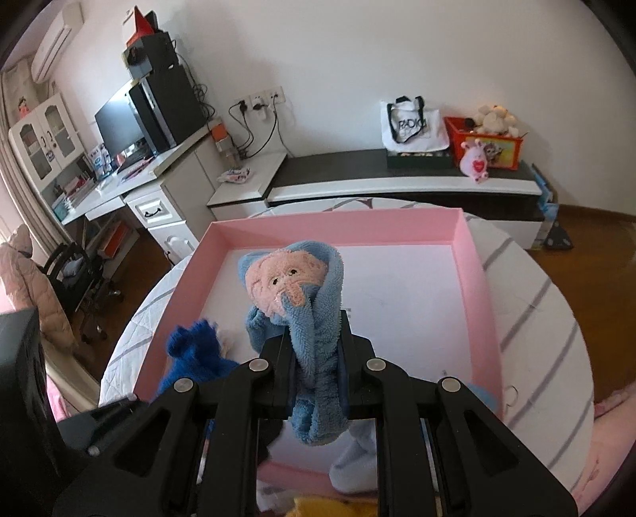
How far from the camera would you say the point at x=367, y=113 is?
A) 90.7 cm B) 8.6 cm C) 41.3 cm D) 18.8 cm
A) 90.7 cm
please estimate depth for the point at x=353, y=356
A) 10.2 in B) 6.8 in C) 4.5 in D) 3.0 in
D) 3.0 in
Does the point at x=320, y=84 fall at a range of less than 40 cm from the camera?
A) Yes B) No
B) No
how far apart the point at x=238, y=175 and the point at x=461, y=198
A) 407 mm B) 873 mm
B) 873 mm
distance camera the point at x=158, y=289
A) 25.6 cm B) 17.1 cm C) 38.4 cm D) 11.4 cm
A) 25.6 cm
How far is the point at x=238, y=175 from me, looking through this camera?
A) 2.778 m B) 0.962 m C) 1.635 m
B) 0.962 m
